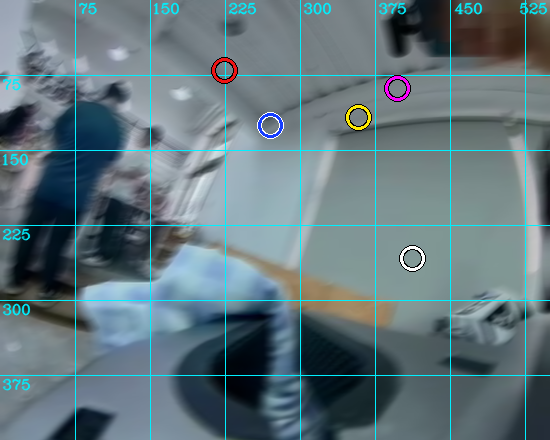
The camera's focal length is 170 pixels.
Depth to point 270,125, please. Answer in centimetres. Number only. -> 234
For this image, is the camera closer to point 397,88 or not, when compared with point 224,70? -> Yep
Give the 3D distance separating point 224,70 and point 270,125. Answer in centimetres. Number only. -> 97
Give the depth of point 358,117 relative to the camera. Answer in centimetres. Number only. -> 157
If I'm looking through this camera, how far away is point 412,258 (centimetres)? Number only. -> 95
